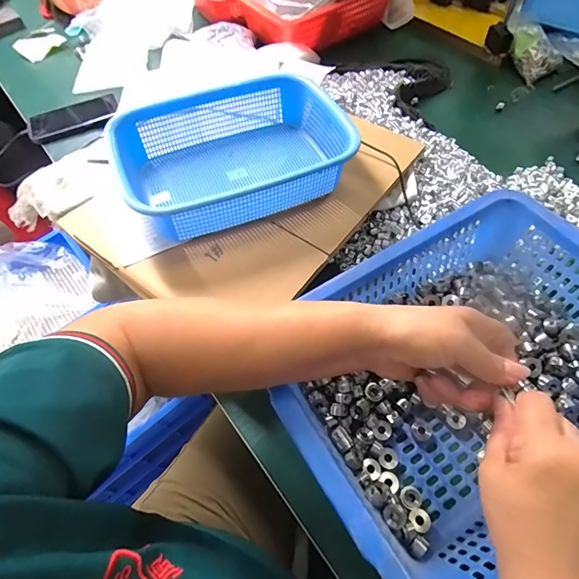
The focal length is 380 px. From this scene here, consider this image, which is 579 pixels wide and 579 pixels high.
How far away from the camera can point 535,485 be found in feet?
0.76

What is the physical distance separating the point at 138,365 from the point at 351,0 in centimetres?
77.3

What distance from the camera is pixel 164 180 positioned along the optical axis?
52.7 cm

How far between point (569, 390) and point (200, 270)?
1.325 feet

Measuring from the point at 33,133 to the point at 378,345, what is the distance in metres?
0.74

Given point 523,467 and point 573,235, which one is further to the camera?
point 573,235

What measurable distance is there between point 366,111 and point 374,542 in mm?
619

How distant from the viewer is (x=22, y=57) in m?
0.84

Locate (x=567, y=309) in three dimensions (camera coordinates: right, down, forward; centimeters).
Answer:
(30.8, 2.2, 42.5)

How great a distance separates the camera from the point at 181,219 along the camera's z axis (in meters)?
0.42

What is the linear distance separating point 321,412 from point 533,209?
1.042 ft

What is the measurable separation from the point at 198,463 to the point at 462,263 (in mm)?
467

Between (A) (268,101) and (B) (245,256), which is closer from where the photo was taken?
(B) (245,256)

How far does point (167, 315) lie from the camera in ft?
0.99

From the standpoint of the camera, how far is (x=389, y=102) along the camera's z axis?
0.67 m

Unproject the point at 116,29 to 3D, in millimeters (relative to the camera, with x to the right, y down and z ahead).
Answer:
(-371, -558, 823)

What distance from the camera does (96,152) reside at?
608 mm

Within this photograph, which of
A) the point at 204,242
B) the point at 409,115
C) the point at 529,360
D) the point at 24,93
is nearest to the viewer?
the point at 529,360

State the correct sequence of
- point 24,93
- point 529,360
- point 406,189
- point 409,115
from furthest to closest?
point 24,93
point 409,115
point 406,189
point 529,360

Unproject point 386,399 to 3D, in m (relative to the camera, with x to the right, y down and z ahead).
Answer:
(0.105, 0.118, 0.414)

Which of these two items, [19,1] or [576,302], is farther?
[19,1]

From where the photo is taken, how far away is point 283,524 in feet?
1.87

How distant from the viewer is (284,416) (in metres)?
0.33
